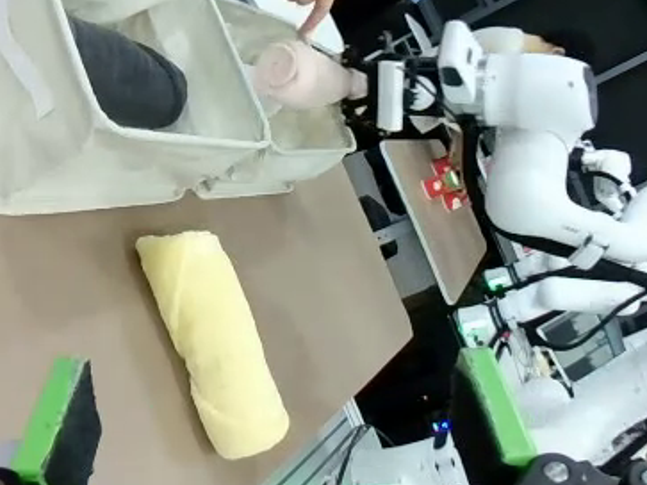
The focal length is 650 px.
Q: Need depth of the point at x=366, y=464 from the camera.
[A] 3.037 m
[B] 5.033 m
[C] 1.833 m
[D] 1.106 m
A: [D] 1.106 m
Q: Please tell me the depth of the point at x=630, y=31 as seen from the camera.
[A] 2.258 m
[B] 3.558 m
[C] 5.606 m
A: [B] 3.558 m
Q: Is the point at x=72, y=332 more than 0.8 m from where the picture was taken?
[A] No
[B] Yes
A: [A] No
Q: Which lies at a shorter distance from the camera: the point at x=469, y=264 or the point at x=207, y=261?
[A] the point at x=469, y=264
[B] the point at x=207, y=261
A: [B] the point at x=207, y=261
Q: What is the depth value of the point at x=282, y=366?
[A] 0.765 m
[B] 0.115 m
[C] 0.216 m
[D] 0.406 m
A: [A] 0.765 m
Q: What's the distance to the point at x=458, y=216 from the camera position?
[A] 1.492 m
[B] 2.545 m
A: [B] 2.545 m
